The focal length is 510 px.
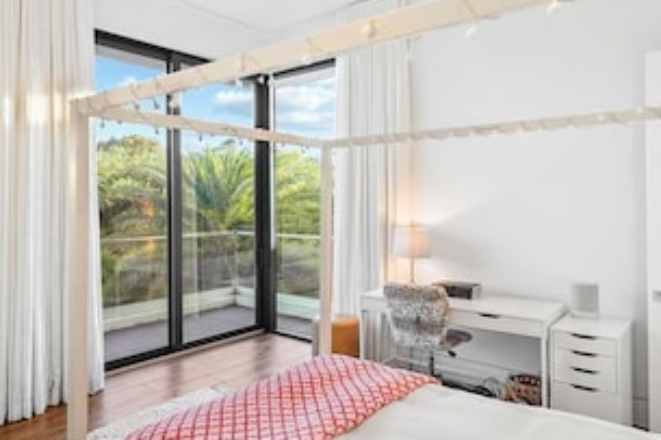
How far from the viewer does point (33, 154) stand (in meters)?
3.02

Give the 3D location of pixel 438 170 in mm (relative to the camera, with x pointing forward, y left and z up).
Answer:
(4096, -786, 390)

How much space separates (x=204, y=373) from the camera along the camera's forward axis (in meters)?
3.87

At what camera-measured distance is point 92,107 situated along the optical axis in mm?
1933

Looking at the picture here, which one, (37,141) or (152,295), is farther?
(152,295)

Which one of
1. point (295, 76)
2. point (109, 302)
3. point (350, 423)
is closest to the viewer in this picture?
point (350, 423)

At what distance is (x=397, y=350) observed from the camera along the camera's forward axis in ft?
13.4

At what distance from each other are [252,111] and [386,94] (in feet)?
5.02

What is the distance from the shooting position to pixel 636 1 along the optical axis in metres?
3.38

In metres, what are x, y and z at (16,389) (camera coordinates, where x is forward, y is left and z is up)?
(2.92, 1.98, -1.05)

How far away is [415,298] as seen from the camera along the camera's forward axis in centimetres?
331

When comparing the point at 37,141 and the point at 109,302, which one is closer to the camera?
the point at 37,141

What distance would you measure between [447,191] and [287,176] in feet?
5.56

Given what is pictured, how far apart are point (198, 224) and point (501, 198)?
253 centimetres

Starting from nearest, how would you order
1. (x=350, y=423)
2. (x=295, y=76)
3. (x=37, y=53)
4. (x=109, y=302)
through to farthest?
(x=350, y=423) < (x=37, y=53) < (x=109, y=302) < (x=295, y=76)

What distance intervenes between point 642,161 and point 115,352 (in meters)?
3.92

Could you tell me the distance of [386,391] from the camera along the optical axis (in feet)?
6.53

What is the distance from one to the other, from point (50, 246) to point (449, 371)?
3.04 m

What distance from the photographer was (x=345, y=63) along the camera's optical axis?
14.1ft

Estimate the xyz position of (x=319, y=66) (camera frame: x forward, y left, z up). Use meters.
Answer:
(4.77, 0.16, 1.45)

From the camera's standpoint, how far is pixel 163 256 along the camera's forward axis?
165 inches

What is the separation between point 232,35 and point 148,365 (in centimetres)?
304

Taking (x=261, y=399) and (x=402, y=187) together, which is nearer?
(x=261, y=399)
